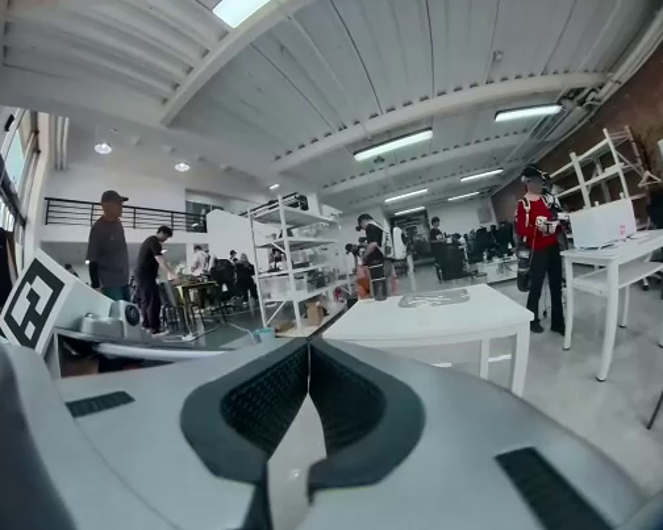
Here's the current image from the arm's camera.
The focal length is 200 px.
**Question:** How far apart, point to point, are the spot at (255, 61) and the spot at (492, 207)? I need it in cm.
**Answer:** Roughly 680.7 cm in a straight line.

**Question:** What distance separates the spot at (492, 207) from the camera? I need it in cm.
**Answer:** Roughly 504.0 cm.

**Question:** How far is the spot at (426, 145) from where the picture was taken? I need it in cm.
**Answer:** Maybe 331.4 cm.

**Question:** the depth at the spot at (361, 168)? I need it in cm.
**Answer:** Depth: 409.3 cm.

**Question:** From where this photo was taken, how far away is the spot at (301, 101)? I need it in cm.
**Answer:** I'd estimate 185.4 cm.

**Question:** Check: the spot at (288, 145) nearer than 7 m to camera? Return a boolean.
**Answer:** true

